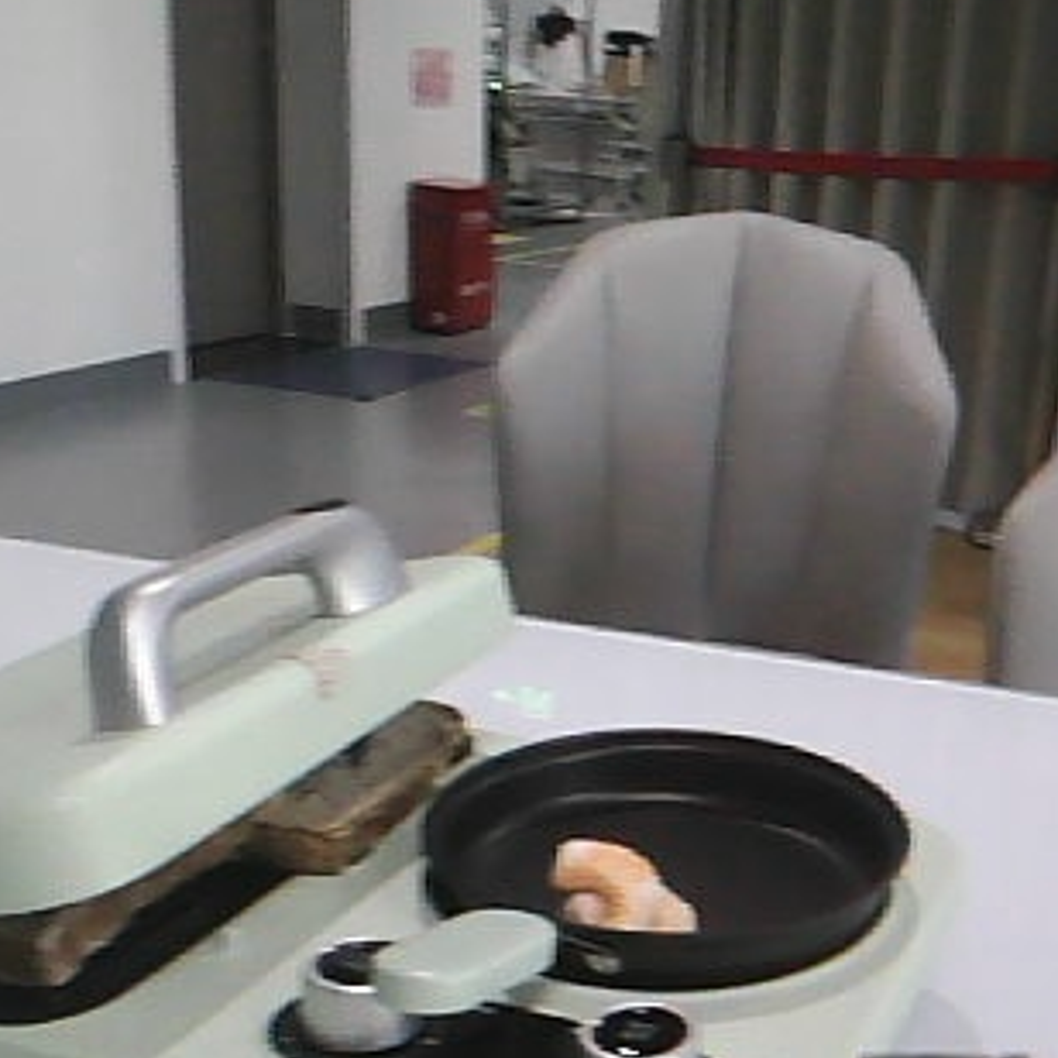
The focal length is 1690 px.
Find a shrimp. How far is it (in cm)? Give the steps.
Location: (609, 887)
Opposite edges: (550, 880), (667, 888)
Apparent size = sqrt((667 - 550)**2 + (888 - 880)**2) = 117 px
True size ~ 3.7 cm
Distance from the camera = focal length * true size / apparent size = 1690 * 3.7 / 117 = 53.4 cm
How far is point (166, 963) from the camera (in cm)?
49.9
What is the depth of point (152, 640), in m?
0.479
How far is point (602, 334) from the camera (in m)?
1.802
